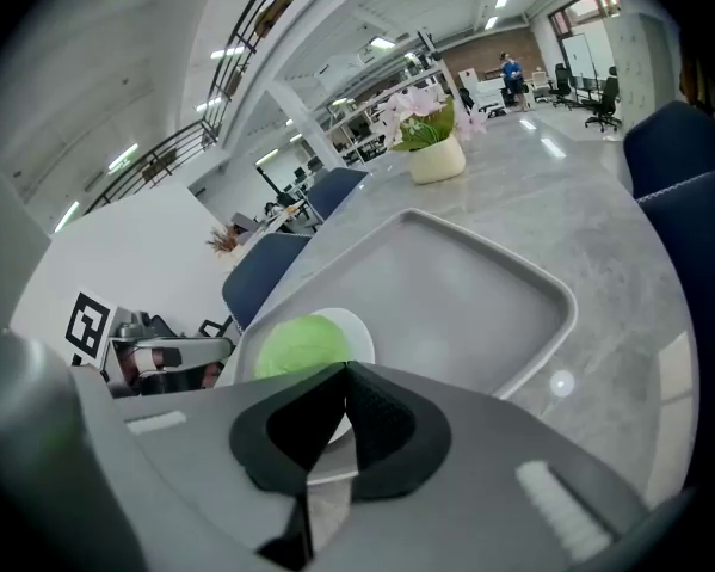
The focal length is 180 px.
Operator: Tell me if the surface at <375, 253> is beyond 50 cm from the camera.
Robot: No.
Operator: Which is nearer to us in this shot, the surface at <426, 272> or the surface at <189, 233>?
Robot: surface at <426, 272>
Operator: Which is closer to where the photo was taken from, the surface at <447, 190> or the surface at <227, 184>?
Robot: surface at <447, 190>
Operator: Could you work out the distance between the surface at <447, 190> and the surface at <219, 287>? Use centimeters. No need to be exact. Leave out the unit.
Robot: 276
Operator: Please tell me whether the surface at <219, 287> or the surface at <410, 282> is farther from the camera.
Robot: surface at <219, 287>
